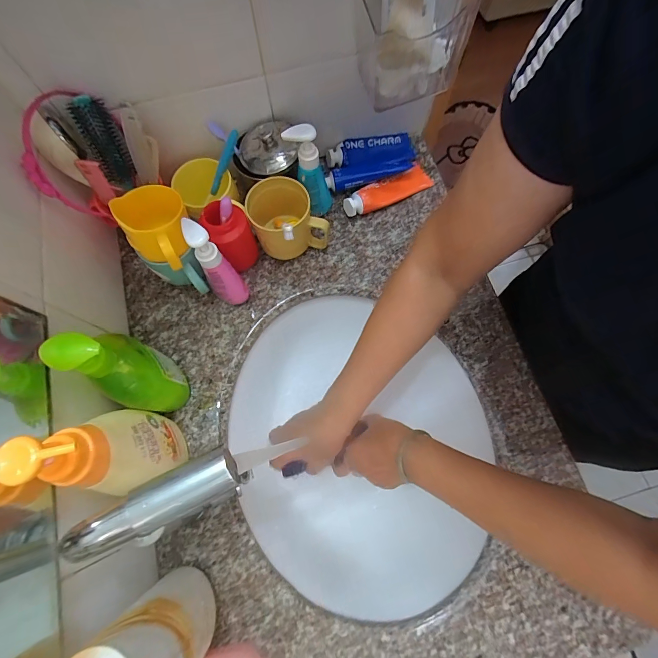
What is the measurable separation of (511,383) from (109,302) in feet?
1.83

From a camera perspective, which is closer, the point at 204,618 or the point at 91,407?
the point at 204,618

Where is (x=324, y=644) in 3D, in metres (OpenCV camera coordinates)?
(-0.005, 0.353, 0.389)

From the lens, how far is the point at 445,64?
1.358 ft

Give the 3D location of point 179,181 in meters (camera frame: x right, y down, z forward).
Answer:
(-0.211, -0.208, 0.489)

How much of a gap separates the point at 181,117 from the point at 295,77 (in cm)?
16.0

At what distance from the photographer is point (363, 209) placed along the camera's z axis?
53.7cm

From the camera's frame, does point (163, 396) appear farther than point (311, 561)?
No

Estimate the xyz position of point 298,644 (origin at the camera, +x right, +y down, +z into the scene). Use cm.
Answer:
(-3.5, 35.4, 39.0)

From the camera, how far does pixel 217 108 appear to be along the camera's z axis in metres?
0.47

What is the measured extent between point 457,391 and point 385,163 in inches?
15.02

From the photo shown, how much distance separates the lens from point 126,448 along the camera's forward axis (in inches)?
12.74

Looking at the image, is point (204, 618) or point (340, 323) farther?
point (340, 323)

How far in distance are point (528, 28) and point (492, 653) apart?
86.66 inches

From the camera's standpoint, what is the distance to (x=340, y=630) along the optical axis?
0.40m

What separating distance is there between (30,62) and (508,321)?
65.2cm

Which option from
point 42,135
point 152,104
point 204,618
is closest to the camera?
point 204,618

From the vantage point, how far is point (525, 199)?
249 mm

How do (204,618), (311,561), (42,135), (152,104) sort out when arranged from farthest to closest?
(311,561)
(152,104)
(42,135)
(204,618)

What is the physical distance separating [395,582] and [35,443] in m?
0.44

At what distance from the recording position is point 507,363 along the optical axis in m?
0.48

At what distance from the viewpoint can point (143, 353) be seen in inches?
15.91

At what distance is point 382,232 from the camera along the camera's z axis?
0.55 meters
